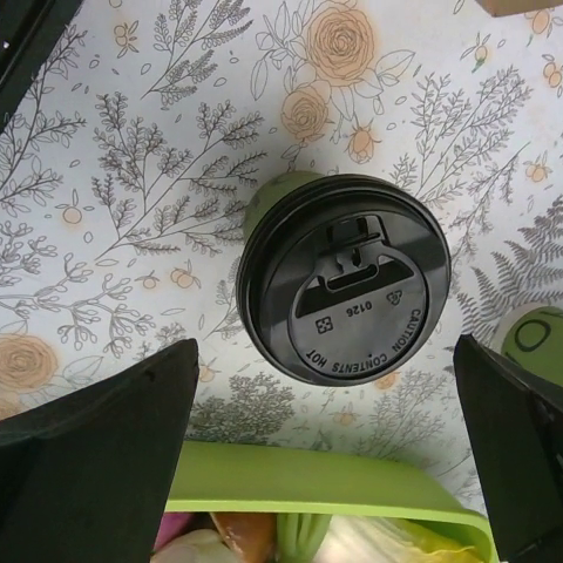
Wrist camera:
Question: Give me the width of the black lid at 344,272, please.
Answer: 3.4 in.

